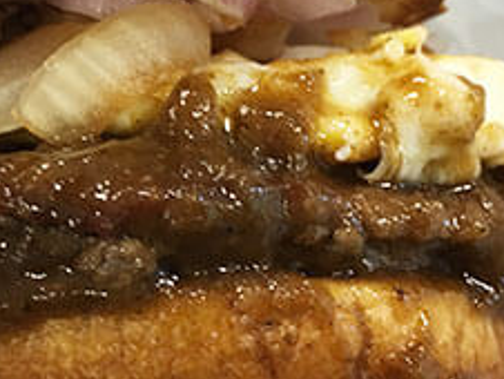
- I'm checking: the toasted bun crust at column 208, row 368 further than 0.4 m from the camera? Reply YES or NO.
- NO
